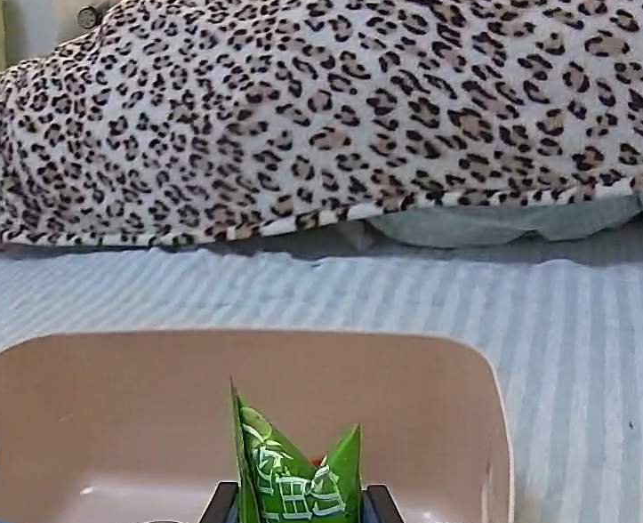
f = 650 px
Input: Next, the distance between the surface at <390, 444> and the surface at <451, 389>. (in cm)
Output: 5.4 cm.
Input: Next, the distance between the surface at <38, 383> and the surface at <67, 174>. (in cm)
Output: 50.0 cm.
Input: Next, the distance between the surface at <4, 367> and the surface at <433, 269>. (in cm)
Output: 43.0 cm.
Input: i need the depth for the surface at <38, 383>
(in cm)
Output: 38.6 cm.
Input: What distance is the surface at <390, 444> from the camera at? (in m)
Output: 0.363 m.
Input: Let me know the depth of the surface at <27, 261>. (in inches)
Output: 34.5 in.
